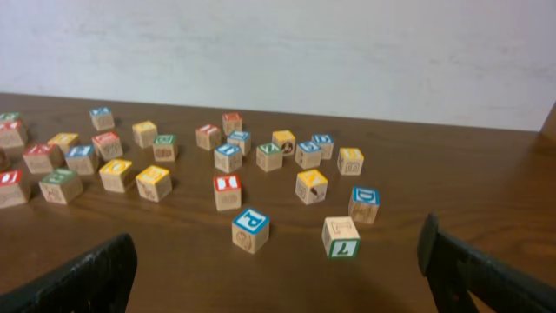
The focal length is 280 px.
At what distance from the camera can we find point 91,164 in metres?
0.386

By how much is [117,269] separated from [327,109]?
0.572 m

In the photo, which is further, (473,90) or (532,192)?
(473,90)

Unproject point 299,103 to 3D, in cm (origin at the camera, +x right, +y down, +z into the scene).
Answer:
(5.2, -11.1, 61.0)

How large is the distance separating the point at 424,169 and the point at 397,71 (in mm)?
220

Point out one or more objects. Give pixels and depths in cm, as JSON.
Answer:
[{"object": "plain white wall", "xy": [348, 52], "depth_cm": 55.2}]

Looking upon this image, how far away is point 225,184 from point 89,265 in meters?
0.270

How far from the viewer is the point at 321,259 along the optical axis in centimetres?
29.5

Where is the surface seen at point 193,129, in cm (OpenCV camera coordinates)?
(-15.2, -4.7, 52.6)

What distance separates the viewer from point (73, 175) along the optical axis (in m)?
0.344

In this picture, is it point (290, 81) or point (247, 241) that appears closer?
point (247, 241)

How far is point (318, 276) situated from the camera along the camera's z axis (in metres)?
0.278

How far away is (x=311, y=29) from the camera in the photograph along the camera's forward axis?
1.749ft

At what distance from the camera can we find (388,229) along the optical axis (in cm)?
33.9

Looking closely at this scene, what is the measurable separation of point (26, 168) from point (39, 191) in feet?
0.241

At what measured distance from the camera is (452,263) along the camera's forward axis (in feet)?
0.262

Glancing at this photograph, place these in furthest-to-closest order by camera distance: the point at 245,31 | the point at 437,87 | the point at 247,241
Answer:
1. the point at 437,87
2. the point at 245,31
3. the point at 247,241

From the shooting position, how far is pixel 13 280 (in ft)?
0.842
